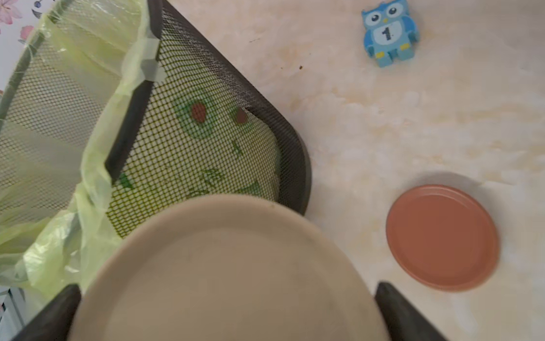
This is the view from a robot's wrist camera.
Say whether the surface at (515, 52) is located less than 59 centimetres from the camera that shot this. Answer: Yes
What depth does the camera see the surface at (503, 54) at? (Unit: centimeters) Answer: 33.0
Determine whether the surface at (315, 281) or the surface at (133, 30) is closer to the camera. Answer: surface at (315, 281)
What is the direct line distance between the surface at (9, 150) and the surface at (133, 30)? (Unit: centimeters) Answer: 16.0
Which of the surface at (61, 311) or the surface at (9, 150) is the shorter distance from the camera? Answer: surface at (61, 311)
What's the z-distance of the surface at (122, 114) from the camera? (Unit: centimeters) Answer: 16.1
